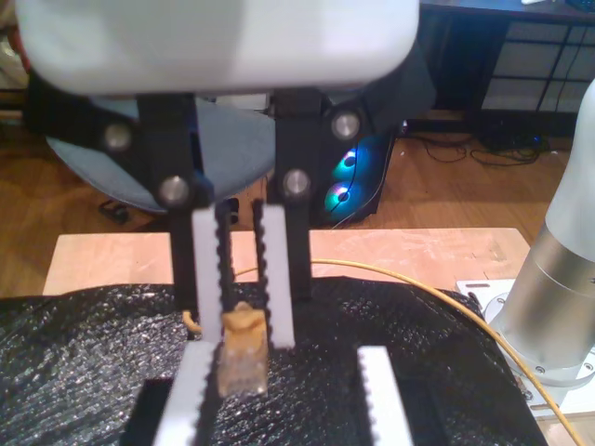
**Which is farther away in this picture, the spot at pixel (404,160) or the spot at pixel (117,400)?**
the spot at pixel (404,160)

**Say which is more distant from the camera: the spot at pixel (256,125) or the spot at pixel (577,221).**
the spot at pixel (256,125)

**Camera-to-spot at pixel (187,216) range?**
0.143 meters

